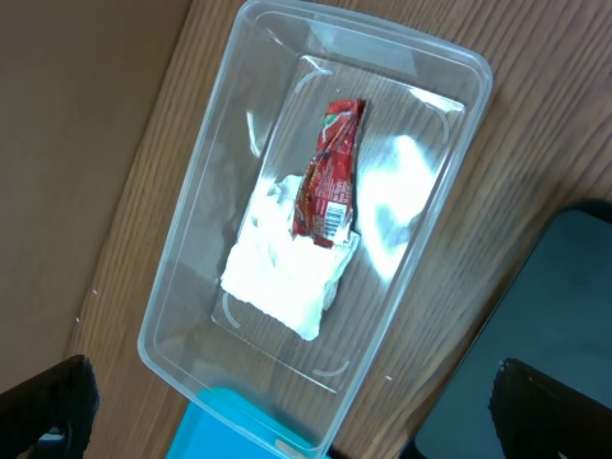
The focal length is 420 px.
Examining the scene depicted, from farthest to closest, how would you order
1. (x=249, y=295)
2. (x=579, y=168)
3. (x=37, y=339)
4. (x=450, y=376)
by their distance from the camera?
(x=37, y=339) → (x=249, y=295) → (x=450, y=376) → (x=579, y=168)

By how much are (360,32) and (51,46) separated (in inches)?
9.79

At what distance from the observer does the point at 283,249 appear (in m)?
0.381

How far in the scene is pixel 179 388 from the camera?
34.6 cm

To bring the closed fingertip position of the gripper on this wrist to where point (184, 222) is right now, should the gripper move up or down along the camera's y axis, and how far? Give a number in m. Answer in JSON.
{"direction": "up", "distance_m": 0.040}

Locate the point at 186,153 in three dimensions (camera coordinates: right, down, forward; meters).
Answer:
(-0.130, -0.082, 0.444)

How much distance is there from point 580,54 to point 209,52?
32.9cm

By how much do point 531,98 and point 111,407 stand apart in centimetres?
57.1

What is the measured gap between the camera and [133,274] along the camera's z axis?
1.594ft

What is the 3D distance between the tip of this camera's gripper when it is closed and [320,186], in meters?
0.264

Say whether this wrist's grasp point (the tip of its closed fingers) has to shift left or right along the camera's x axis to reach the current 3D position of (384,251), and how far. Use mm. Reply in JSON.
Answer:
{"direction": "right", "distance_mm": 74}

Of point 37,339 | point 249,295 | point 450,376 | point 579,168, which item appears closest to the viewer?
point 579,168

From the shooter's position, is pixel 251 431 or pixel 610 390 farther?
pixel 251 431

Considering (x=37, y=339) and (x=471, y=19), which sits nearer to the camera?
(x=471, y=19)

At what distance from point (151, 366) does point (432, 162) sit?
300 millimetres

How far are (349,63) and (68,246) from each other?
0.356m

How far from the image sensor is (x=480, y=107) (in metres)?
0.285

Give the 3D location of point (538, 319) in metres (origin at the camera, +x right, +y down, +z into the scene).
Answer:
(0.187, 0.072, 0.337)

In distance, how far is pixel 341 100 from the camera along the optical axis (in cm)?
37.9

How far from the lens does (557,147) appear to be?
12.75 inches

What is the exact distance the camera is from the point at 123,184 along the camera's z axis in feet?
1.563

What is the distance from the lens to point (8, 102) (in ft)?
1.045

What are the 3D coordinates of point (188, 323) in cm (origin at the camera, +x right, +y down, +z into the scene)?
(-11.9, 9.4, 41.2)

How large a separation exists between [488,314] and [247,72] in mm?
283

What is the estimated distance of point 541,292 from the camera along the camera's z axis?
1.098 feet

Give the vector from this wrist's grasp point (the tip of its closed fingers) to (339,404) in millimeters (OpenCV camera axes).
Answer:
(36, 137, 312)

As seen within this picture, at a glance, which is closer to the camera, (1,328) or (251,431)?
(251,431)
